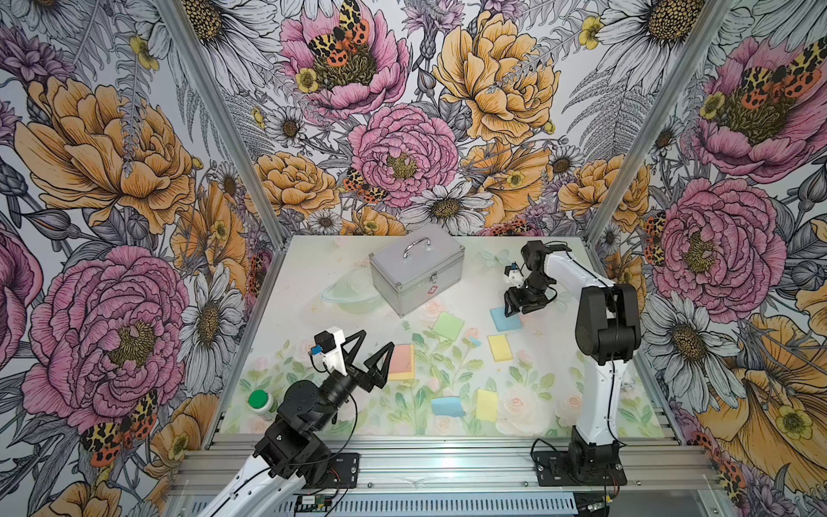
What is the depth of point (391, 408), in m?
0.85
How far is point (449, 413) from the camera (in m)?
0.83
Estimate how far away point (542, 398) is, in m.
0.87
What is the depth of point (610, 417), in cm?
63.0
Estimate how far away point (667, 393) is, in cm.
90.3
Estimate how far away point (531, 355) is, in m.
0.94
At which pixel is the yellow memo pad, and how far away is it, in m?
(487, 408), 0.851 m
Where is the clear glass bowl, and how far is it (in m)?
(358, 293), 1.080 m
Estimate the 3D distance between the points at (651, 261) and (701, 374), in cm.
32.1
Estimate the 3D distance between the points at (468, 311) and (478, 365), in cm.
18.5
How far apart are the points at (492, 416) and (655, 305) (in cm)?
57.6
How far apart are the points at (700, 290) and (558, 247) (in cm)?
35.8
